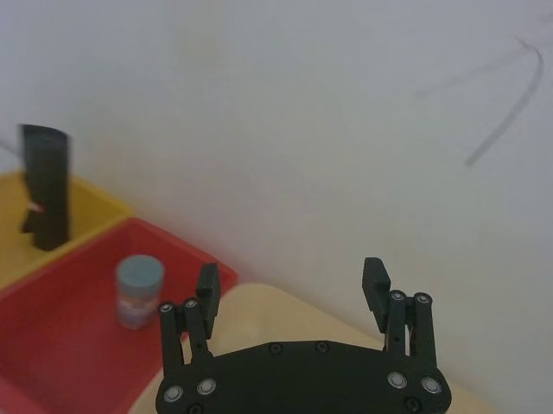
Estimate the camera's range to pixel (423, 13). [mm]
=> 270 mm
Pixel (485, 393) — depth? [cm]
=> 39.1 cm
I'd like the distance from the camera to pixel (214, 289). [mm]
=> 158 mm
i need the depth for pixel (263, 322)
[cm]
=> 43.8 cm
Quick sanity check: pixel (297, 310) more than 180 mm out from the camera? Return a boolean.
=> True
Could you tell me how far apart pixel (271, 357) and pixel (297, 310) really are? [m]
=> 0.315 m
